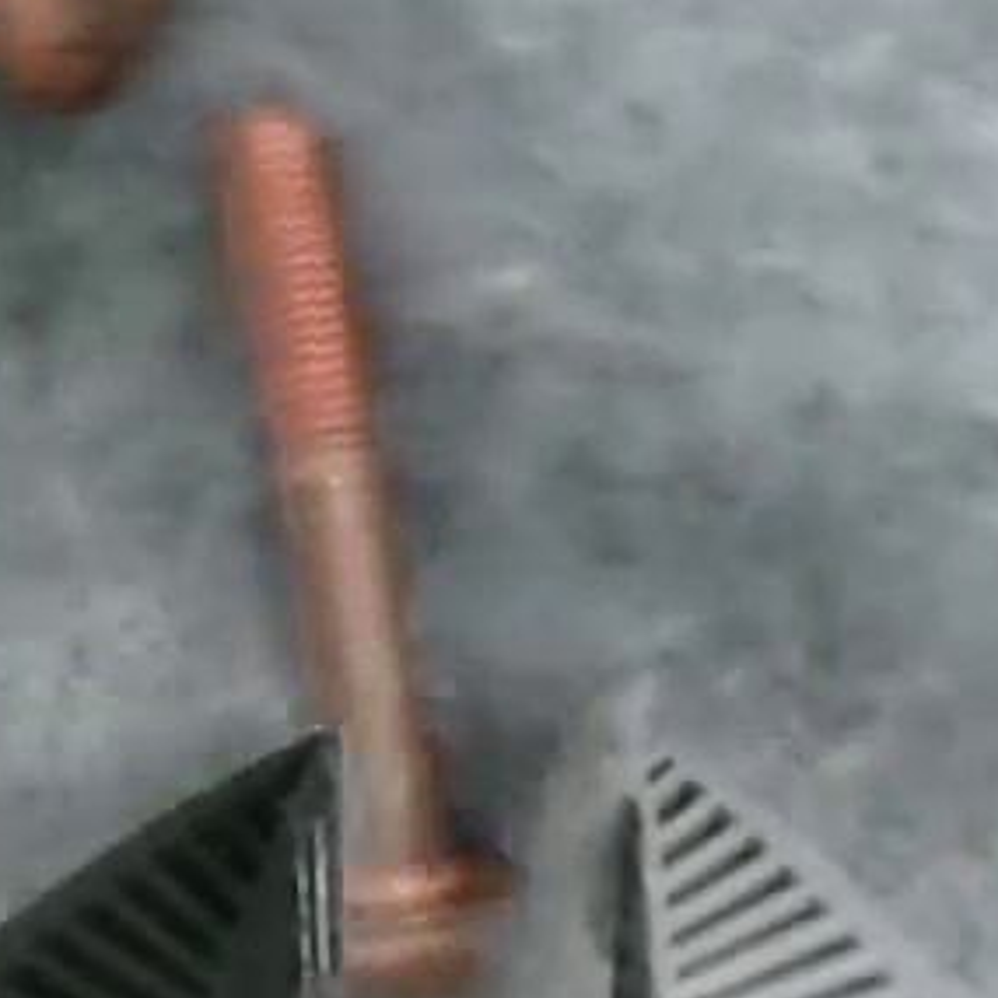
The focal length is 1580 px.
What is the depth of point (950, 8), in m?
0.120
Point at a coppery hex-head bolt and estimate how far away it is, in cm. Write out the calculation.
Pixel: (418, 894)
Endpoints: (292, 111), (436, 992)
Size in pixels = sqrt((436 - 292)**2 + (992 - 111)**2) = 893 px
Real size ~ 7.5 cm
Depth = focal length * real size / size in pixels = 1580 * 7.5 / 893 = 13.3 cm
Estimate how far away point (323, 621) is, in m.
0.136
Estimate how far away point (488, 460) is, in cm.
13.6
